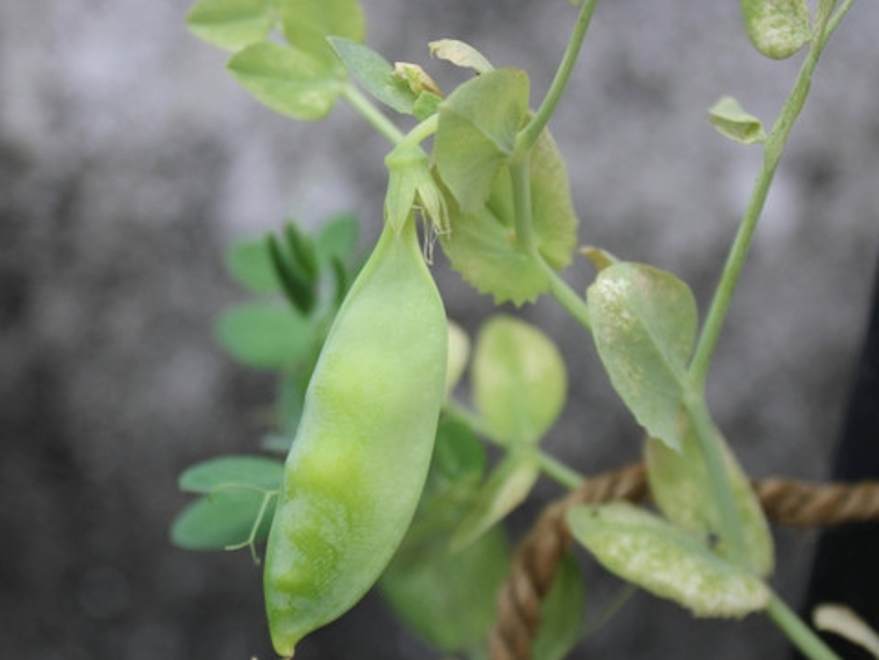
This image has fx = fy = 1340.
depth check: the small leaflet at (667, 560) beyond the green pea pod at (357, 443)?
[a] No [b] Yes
b
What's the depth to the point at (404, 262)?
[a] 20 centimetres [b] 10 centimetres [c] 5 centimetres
a
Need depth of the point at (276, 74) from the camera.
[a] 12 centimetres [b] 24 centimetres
b
